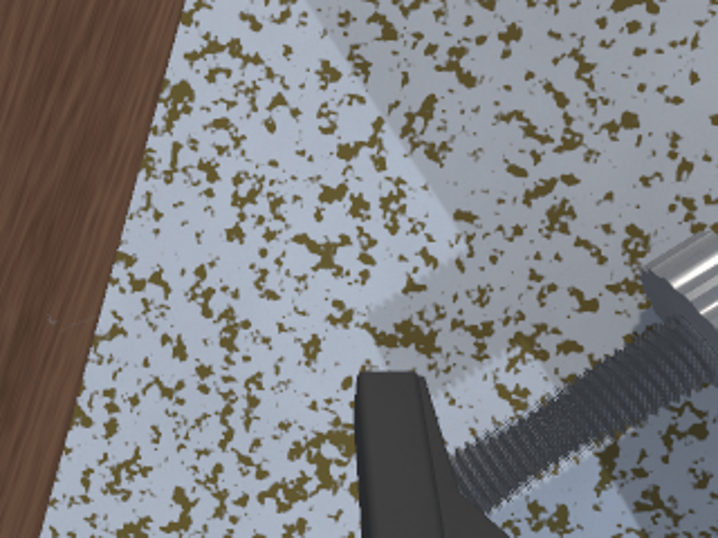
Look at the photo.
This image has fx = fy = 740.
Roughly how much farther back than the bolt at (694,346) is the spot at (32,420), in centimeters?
Something like 3.0 centimeters.

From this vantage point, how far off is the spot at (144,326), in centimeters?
Maybe 18.8 centimeters.

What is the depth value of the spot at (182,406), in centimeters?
The camera is 19.1 centimeters from the spot at (182,406).

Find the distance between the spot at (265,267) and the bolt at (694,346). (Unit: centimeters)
9.6 centimeters or so.

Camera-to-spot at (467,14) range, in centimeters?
Close to 17.8 centimeters.

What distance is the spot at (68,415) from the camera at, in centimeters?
About 19.4 centimeters.

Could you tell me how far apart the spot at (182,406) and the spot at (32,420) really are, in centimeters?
~4.2 centimeters

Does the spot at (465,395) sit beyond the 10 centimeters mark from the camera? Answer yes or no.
yes

